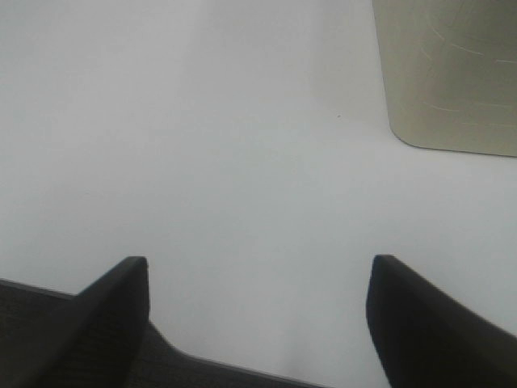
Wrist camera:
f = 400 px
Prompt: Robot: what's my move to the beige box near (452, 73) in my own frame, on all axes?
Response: right 155 millimeters; up 37 millimeters; forward 220 millimeters

